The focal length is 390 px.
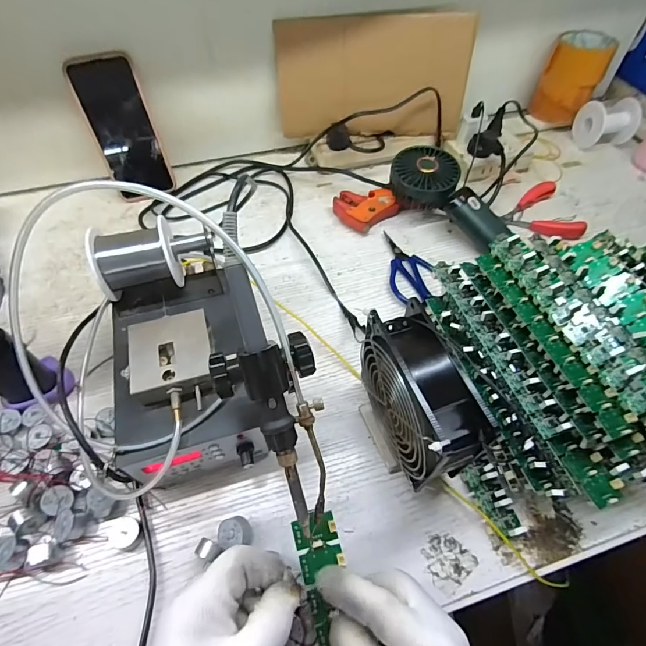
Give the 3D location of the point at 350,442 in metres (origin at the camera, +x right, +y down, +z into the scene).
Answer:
(0.026, 0.115, 0.370)

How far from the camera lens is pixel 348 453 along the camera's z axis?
14.33 inches

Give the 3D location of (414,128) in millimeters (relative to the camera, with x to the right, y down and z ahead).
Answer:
(136, -288, 593)

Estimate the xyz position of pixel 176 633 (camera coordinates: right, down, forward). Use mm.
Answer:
(-84, 178, 218)

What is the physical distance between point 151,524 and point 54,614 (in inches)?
3.32

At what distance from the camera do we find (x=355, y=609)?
23.2cm

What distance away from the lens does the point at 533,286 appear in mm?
366

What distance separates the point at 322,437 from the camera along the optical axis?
0.374 meters

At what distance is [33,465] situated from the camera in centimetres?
33.8

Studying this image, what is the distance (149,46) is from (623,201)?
690mm

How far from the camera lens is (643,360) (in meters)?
0.314

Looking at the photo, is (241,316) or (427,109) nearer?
(241,316)

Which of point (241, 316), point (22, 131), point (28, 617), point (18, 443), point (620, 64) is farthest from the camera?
point (620, 64)

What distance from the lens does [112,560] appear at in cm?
30.9

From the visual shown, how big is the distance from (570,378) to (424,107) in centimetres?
43.8

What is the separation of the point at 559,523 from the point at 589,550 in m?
0.027

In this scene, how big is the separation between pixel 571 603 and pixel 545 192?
85.7 cm

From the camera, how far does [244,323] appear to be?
0.239 metres

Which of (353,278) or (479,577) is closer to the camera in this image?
(479,577)

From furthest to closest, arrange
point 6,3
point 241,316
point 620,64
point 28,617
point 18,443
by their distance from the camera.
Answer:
point 620,64 → point 6,3 → point 18,443 → point 28,617 → point 241,316

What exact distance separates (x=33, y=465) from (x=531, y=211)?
2.131 ft

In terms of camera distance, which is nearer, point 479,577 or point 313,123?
point 479,577

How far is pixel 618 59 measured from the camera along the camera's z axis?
67.5 cm
